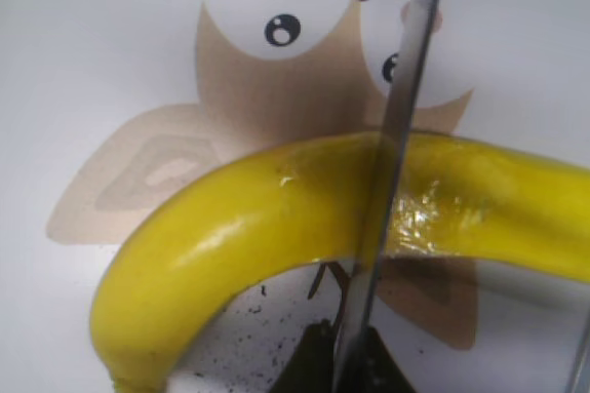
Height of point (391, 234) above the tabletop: 3.0 cm.
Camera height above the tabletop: 15.9 cm.
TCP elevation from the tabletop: 4.4 cm.
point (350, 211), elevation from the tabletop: 3.0 cm.
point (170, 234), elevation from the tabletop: 2.9 cm.
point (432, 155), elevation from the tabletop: 2.7 cm.
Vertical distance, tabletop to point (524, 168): 2.6 cm.
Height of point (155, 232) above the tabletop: 2.7 cm.
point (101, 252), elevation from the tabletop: 0.0 cm.
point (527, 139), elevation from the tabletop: 0.0 cm.
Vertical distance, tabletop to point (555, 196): 2.9 cm.
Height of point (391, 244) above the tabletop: 3.0 cm.
